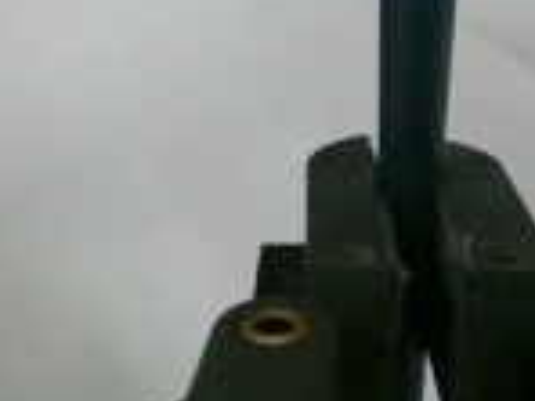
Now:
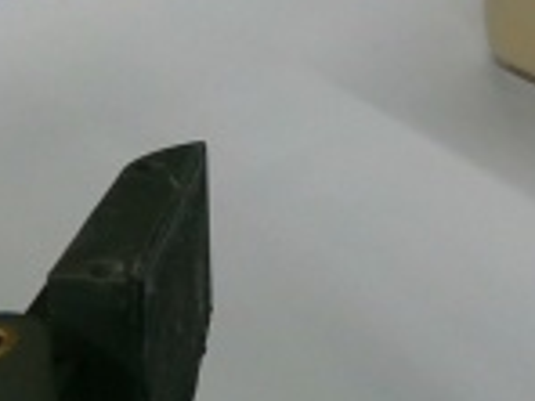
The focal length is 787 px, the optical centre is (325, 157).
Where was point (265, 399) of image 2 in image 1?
hidden
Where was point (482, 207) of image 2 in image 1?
out of view
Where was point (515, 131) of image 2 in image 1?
out of view
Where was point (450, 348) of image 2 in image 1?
out of view
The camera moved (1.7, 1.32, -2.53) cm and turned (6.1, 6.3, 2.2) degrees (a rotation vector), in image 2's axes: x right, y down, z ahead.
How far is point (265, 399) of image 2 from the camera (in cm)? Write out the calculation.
Same point in image 1: hidden, so can't triangulate
Depth ≈ 24.4 cm
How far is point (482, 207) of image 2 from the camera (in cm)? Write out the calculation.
Same point in image 1: out of view, so can't triangulate
Depth ≈ 28.0 cm
